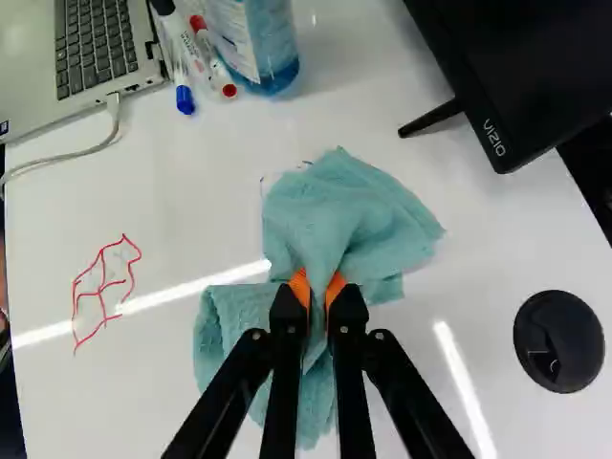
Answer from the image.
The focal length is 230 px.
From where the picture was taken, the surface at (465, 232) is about 22.4 cm away.
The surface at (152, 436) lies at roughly 19.3 cm from the camera.
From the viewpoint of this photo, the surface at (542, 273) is 21.4 cm away.
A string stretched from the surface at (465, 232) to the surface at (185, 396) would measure 30.0 cm.
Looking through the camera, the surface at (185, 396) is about 20.0 cm away.
